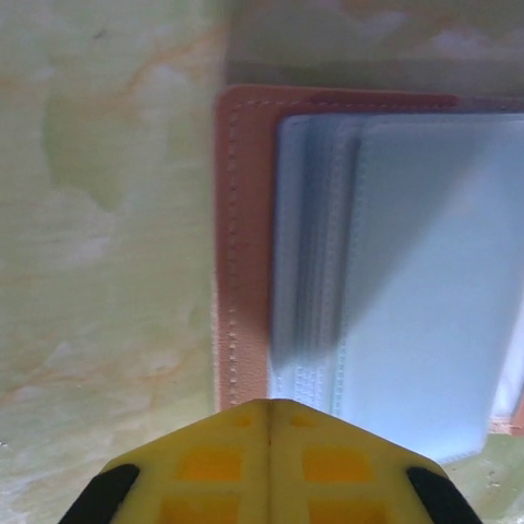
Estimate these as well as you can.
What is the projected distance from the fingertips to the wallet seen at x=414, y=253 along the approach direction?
~1.6 cm

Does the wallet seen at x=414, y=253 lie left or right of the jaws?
Right

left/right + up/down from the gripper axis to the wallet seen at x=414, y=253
Right: 3.2 cm and up: 2.8 cm

